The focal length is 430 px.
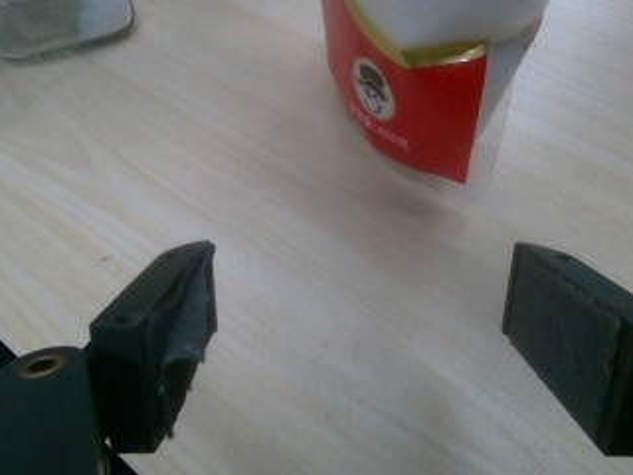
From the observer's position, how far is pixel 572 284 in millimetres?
77

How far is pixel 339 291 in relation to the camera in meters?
0.15

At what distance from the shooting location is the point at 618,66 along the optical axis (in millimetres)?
222

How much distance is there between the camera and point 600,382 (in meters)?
0.07

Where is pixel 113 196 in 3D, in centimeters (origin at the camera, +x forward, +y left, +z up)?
(17.1, 8.1, 1.6)

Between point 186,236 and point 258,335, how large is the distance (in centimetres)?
4.8

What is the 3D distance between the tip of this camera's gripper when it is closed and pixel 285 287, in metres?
0.04

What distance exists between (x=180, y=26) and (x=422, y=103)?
162 mm

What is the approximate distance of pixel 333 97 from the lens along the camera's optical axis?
0.20m

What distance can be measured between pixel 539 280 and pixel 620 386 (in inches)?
0.95

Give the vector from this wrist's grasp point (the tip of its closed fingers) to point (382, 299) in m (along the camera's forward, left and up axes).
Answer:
(0.037, -0.013, -0.015)

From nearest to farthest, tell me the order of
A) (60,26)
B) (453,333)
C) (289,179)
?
(453,333)
(289,179)
(60,26)

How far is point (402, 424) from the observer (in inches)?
5.03

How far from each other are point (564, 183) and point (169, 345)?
173mm

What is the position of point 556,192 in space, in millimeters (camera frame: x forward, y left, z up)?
(176, -99, 18)

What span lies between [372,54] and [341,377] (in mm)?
103

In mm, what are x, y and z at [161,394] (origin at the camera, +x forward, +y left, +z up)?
(68, 24, -25)

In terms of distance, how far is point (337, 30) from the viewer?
6.11 inches

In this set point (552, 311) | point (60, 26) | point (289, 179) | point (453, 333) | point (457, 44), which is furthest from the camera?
point (60, 26)

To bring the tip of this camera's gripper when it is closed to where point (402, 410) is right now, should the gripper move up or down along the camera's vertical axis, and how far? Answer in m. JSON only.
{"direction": "down", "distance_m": 0.046}

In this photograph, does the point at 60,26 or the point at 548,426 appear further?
the point at 60,26

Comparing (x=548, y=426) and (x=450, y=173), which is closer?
(x=548, y=426)

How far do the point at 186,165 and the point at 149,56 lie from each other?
0.08 meters

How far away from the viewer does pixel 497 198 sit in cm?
17.4

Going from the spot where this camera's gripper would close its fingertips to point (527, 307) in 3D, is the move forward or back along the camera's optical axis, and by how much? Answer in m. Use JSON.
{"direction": "back", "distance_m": 0.021}

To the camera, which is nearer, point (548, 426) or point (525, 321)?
point (525, 321)

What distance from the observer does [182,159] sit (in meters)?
0.18
